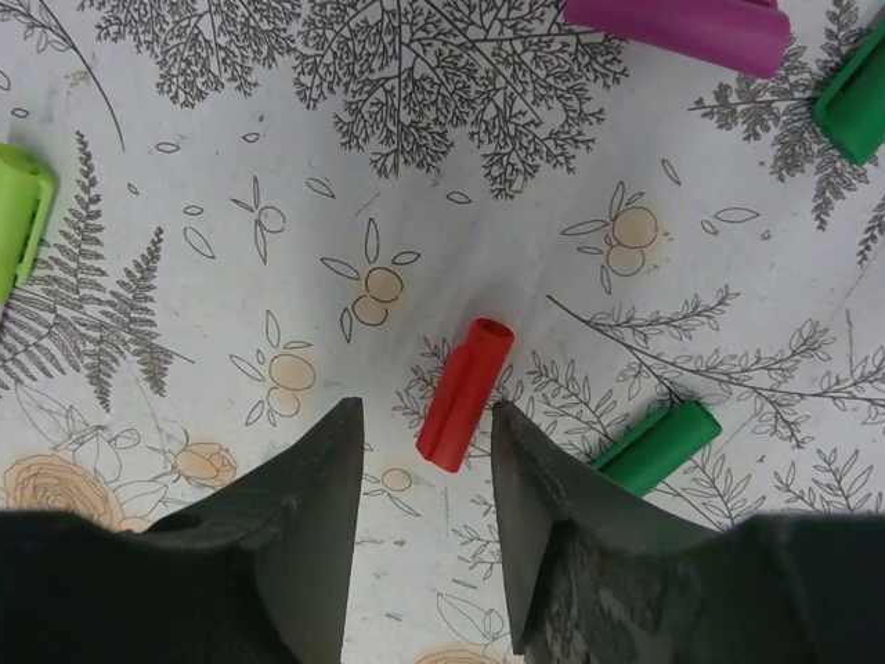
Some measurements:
Question: A box must be placed so both the red cap at (474, 363) and the magenta cap at (732, 33) are to its left in the image. Which one should it sit just beside, the red cap at (474, 363) or the magenta cap at (732, 33)?
1. the red cap
2. the magenta cap
Answer: 2

Question: With x counting up from the image's left edge, would assigning the red cap at (474, 363)'s x to the magenta cap at (732, 33) by mistake give an x that is too small or too large?
1. too small
2. too large
Answer: 1

